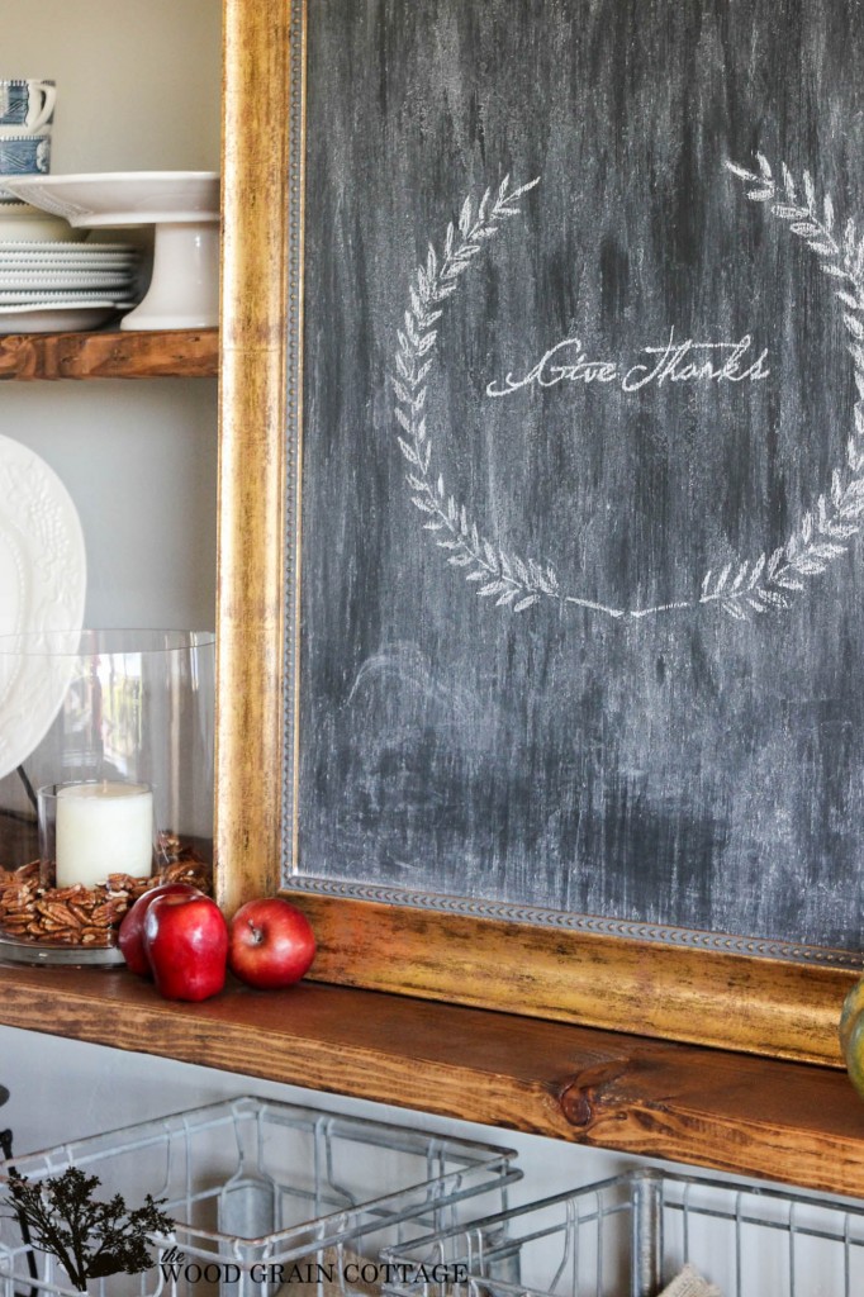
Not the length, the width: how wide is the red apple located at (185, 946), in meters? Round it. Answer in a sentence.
Side to side, the width of the red apple located at (185, 946) is about 0.06 meters.

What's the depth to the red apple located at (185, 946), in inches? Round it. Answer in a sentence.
The camera is separated from the red apple located at (185, 946) by 70 inches.

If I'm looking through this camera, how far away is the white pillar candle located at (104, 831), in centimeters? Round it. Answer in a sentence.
From where the picture was taken, the white pillar candle located at (104, 831) is about 186 centimeters away.

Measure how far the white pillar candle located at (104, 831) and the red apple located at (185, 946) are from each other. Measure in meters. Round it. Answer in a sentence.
The distance of the white pillar candle located at (104, 831) from the red apple located at (185, 946) is about 0.14 meters.

